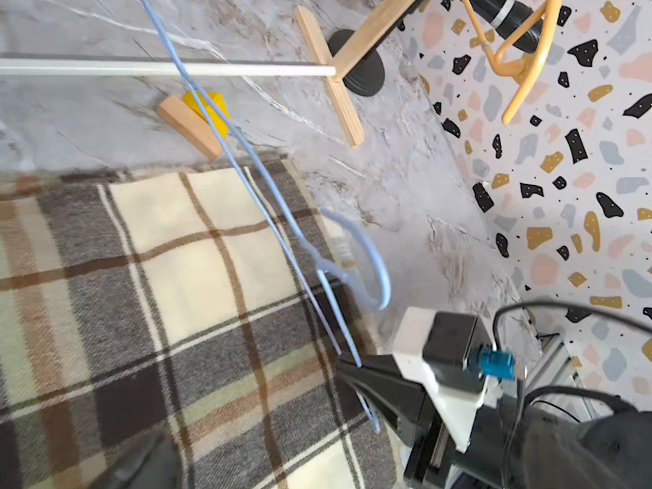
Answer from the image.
### Suppose the brown plaid scarf at 10,332 slid a tiny bit left within the picture. Would its on-screen distance from the yellow block at 215,95 grow?
yes

### Would pushing the brown plaid scarf at 10,332 toward the yellow block at 215,95 send it rightward in this image?
yes

### Towing the brown plaid scarf at 10,332 and the yellow block at 215,95 away from the lens together, is the brown plaid scarf at 10,332 the trailing one?
yes

